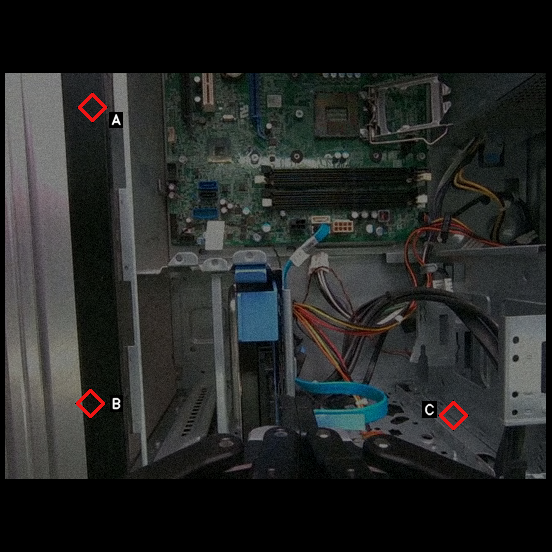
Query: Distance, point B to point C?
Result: 10.7 inches or so.
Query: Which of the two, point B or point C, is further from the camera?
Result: The farther one is point C.
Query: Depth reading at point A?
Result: Somewhere near 5.9 inches.
